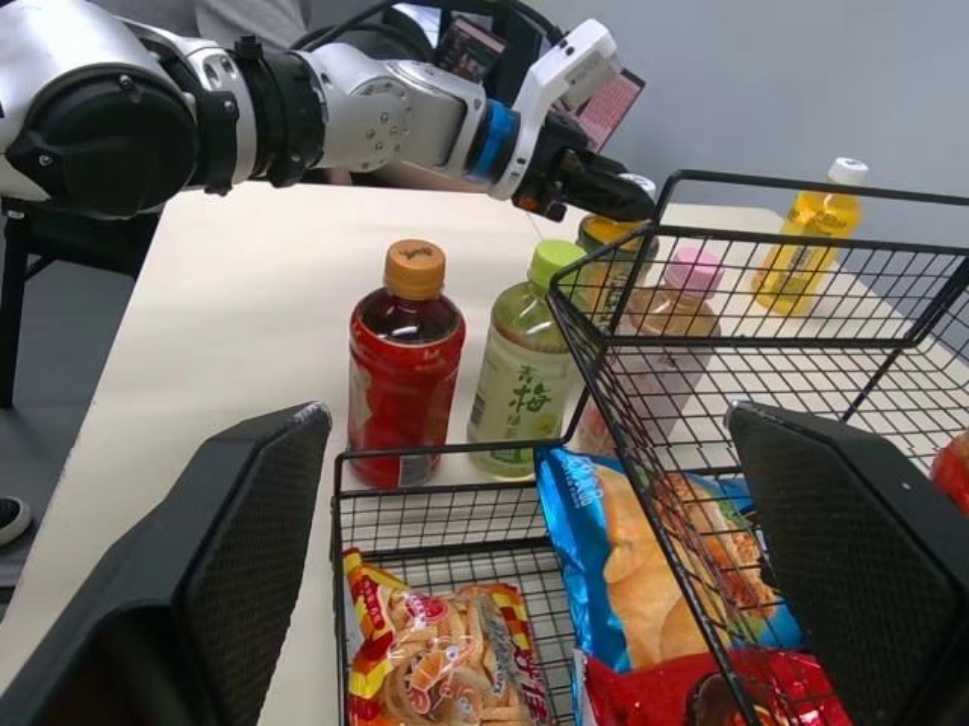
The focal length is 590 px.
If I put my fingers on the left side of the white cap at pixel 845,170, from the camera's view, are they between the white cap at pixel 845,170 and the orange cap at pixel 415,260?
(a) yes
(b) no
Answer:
a
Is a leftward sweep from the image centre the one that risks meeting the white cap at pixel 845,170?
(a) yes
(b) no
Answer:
b
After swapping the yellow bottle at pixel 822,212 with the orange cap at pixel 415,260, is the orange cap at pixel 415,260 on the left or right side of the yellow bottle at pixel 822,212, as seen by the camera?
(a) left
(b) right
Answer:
b
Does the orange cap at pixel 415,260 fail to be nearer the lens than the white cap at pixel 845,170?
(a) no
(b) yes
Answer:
a
